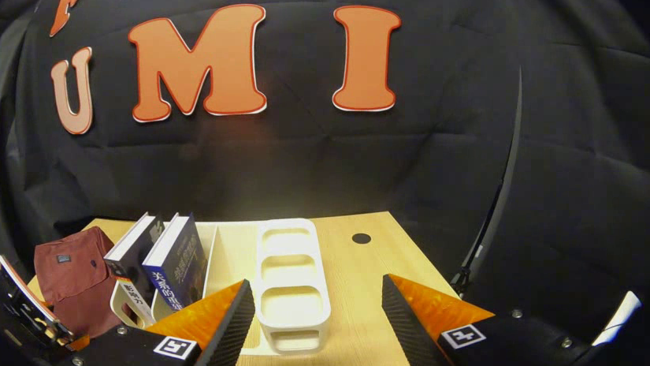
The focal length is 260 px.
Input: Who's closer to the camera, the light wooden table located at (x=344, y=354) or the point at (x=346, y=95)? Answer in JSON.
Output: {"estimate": "light wooden table located at (x=344, y=354)"}
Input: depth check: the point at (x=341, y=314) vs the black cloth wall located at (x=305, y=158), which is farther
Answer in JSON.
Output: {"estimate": "black cloth wall located at (x=305, y=158)"}
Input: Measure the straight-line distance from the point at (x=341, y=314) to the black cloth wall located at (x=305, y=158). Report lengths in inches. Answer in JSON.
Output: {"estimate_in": 17.1}
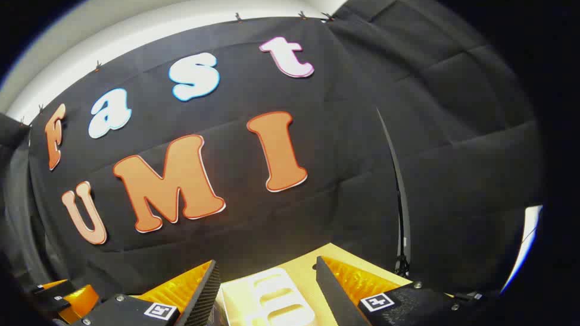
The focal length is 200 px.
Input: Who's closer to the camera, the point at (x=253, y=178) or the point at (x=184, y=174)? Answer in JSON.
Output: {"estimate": "point at (x=184, y=174)"}
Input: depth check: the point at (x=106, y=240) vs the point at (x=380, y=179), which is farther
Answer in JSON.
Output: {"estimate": "point at (x=380, y=179)"}
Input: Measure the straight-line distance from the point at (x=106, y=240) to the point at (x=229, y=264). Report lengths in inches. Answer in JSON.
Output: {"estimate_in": 21.2}
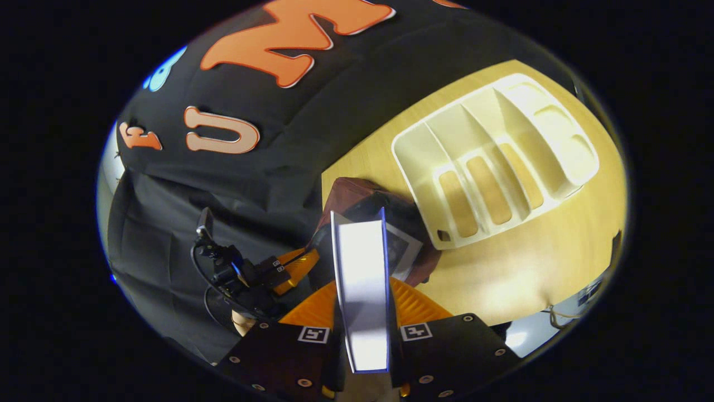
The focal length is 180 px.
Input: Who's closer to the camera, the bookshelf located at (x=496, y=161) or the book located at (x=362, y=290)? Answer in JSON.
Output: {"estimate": "book"}
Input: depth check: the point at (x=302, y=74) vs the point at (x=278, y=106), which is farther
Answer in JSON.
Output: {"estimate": "point at (x=278, y=106)"}
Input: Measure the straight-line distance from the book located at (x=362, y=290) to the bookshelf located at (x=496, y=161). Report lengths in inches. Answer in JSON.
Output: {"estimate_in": 16.7}
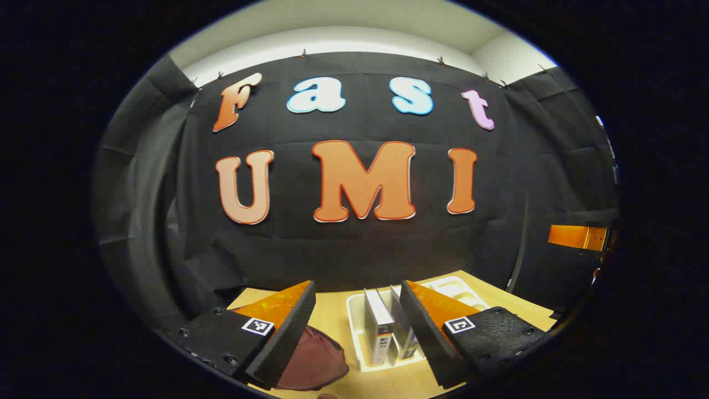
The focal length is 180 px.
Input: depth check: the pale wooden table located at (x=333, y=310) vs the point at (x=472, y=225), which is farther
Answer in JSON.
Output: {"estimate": "point at (x=472, y=225)"}
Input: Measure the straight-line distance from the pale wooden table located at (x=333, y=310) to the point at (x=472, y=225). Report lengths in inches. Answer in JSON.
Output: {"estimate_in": 30.4}
